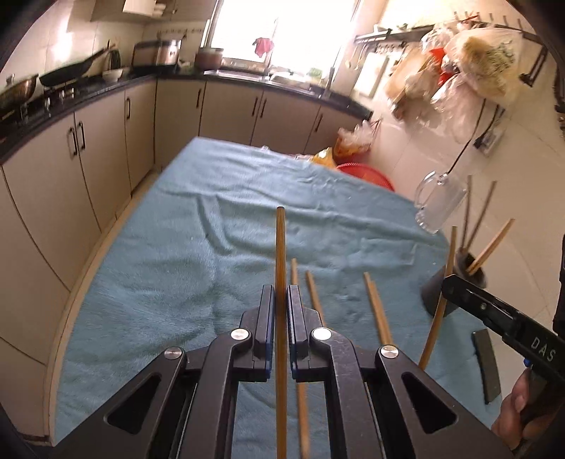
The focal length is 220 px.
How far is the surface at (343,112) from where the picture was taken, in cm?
Roughly 118.7 cm
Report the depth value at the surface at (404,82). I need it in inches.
Roughly 27.6 in
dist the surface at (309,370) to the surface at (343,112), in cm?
Roughly 144.8 cm
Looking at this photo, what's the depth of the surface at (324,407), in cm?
Roughly 15.8 cm
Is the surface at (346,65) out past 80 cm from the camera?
Yes
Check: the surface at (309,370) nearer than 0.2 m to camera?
Yes
